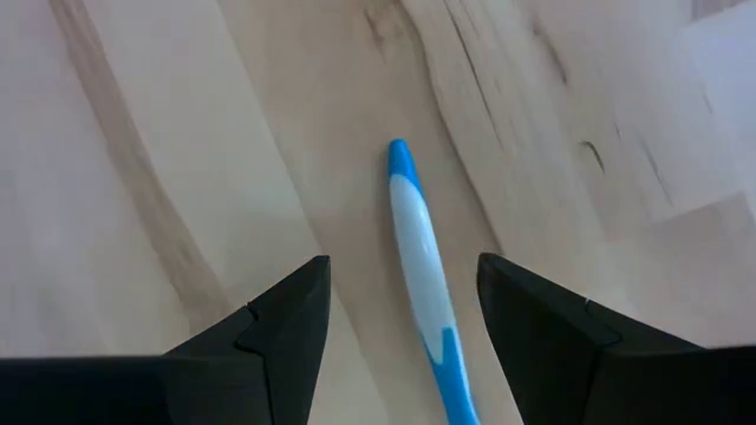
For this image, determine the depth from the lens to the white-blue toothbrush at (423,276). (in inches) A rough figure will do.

About 5 inches.

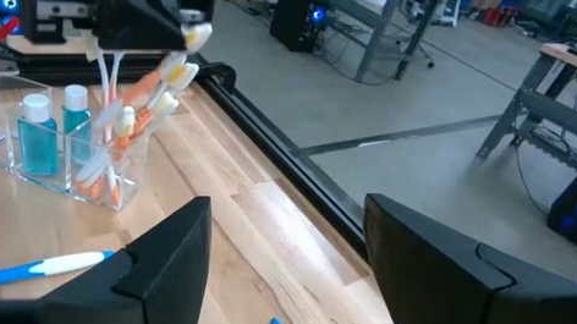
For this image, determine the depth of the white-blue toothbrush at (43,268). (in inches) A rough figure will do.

About 13 inches.

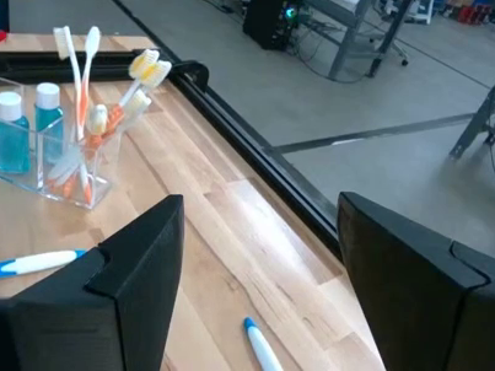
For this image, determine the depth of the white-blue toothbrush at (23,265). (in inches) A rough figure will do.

About 13 inches.

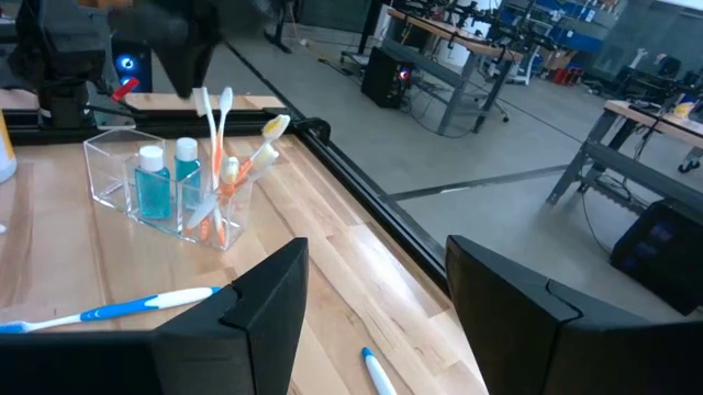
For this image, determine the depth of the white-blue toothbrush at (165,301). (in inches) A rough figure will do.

About 13 inches.

